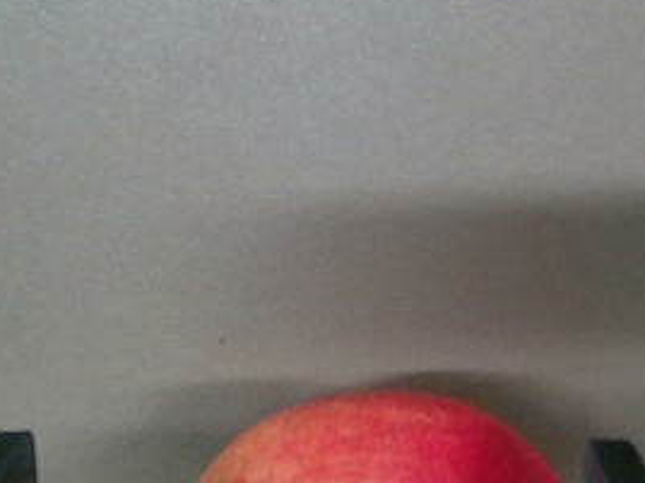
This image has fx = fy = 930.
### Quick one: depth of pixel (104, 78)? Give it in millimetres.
205

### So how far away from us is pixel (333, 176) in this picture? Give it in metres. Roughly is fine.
0.20

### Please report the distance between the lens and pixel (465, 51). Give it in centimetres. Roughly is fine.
19

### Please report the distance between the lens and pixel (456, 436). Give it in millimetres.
172

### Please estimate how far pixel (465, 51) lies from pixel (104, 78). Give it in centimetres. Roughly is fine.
8

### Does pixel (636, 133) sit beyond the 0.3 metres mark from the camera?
No

